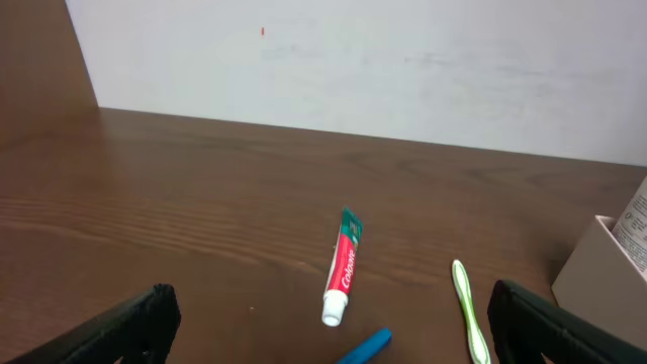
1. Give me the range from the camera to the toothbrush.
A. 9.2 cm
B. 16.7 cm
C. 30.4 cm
C.
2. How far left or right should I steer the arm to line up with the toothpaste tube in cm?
right by 1.5 cm
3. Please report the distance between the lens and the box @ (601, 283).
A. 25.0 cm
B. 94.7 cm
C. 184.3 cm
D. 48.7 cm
A.
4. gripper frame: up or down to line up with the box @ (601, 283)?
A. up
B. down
B.
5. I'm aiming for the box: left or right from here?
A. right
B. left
A.
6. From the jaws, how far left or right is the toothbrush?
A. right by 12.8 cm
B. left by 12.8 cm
A.
